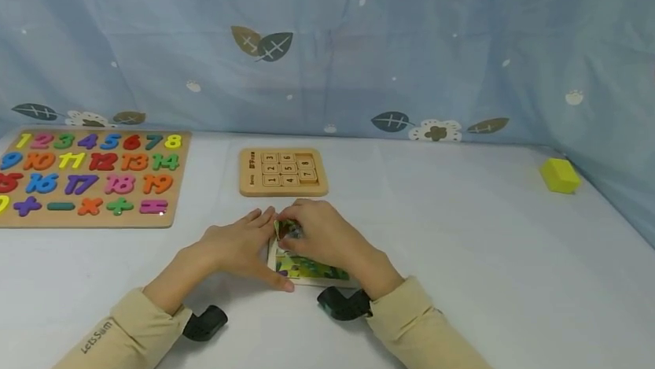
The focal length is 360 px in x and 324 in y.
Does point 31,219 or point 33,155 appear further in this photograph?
point 33,155

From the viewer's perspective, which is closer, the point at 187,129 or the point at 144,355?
the point at 144,355

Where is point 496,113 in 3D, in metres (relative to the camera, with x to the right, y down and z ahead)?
(0.283, -0.135, 0.675)

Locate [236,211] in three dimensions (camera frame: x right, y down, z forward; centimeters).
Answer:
(-12.7, 4.3, 50.4)

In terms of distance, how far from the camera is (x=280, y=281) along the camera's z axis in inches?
16.78

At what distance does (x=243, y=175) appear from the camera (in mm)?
553

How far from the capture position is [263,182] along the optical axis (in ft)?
1.802

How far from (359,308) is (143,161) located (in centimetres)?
40.2

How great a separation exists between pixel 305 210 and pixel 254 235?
0.067 meters

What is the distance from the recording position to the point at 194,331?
34.5 cm

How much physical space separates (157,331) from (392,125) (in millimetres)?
526

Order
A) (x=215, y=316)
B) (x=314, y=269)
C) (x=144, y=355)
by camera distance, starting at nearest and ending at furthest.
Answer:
(x=144, y=355) → (x=215, y=316) → (x=314, y=269)

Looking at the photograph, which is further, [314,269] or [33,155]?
[33,155]

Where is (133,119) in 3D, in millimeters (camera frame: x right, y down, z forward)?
(-336, -125, 588)

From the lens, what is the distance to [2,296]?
1.165 ft

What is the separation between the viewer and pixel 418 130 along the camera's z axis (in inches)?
27.41

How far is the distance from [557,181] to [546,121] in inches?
4.74

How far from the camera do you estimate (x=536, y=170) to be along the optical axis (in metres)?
0.685

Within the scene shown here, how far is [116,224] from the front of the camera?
456 mm

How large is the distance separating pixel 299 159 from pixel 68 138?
15.73 inches

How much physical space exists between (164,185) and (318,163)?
24.7 centimetres

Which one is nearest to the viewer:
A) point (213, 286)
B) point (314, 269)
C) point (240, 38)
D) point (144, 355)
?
point (144, 355)

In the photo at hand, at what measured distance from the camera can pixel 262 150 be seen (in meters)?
0.606
